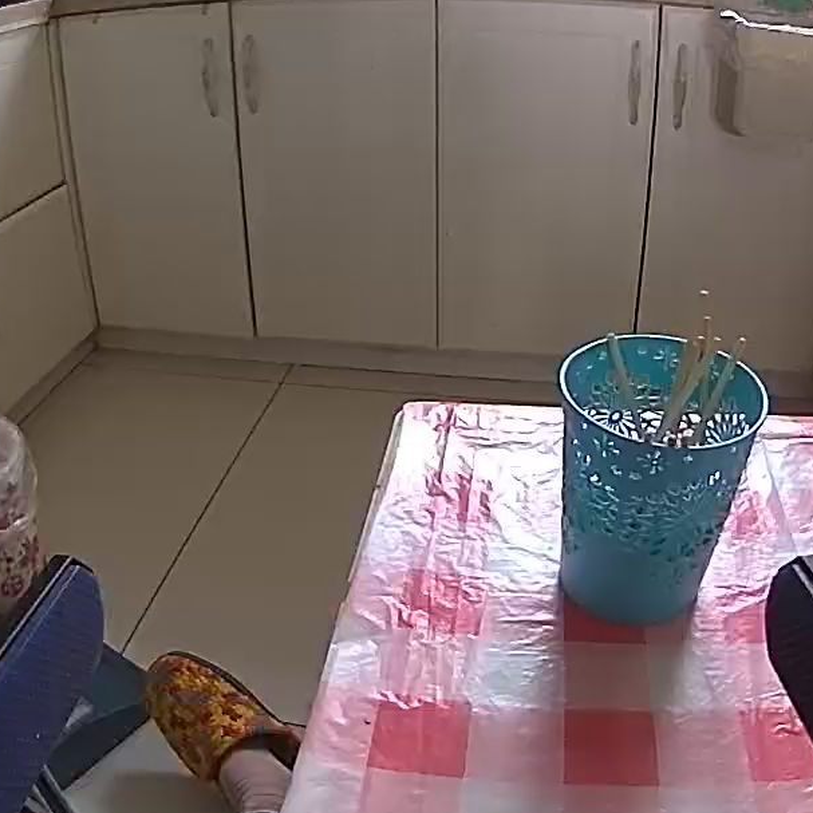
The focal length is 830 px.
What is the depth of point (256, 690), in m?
0.98
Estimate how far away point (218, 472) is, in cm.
138.2
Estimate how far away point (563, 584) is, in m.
0.55
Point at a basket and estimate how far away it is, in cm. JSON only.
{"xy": [647, 510], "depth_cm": 46.6}
